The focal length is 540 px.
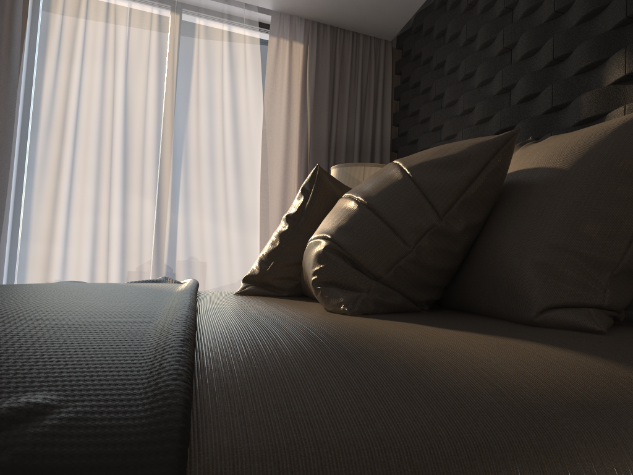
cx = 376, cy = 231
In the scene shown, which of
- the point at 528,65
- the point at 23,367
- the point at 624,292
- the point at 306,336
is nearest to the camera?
the point at 23,367

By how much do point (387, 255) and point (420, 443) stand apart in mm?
657

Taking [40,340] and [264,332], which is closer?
[40,340]

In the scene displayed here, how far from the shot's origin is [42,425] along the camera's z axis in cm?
41

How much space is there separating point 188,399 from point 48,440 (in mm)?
105

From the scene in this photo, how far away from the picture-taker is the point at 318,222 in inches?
60.5

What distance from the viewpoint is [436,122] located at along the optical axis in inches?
131

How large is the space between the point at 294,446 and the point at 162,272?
325 cm

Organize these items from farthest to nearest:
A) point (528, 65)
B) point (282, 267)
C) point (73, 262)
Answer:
point (73, 262) > point (528, 65) > point (282, 267)

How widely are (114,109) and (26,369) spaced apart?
3.35 meters

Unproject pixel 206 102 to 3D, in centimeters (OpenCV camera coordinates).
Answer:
(-115, -87, 367)

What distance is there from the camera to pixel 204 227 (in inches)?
143

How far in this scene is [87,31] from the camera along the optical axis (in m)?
3.32

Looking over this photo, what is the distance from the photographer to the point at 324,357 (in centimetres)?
65

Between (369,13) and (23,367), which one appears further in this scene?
(369,13)

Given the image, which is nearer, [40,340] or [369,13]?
[40,340]

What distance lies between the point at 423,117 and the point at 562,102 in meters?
1.46

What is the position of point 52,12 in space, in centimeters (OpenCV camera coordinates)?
(-194, -132, 326)

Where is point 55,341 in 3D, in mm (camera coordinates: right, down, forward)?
(-334, 113, 566)

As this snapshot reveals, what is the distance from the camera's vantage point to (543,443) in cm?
53

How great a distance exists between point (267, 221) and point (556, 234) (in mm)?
2967

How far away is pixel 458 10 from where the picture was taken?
126 inches

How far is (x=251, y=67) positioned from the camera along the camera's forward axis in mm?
3824
